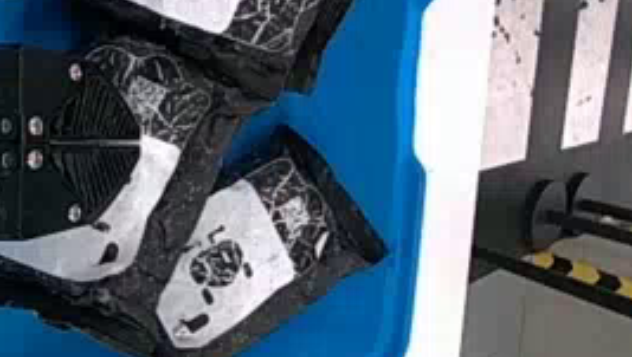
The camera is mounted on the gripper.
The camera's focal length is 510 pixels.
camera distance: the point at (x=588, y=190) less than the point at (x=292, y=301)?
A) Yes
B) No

B)

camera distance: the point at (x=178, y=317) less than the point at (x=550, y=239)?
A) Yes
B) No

A)

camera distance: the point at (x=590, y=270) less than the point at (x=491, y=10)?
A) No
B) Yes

A)

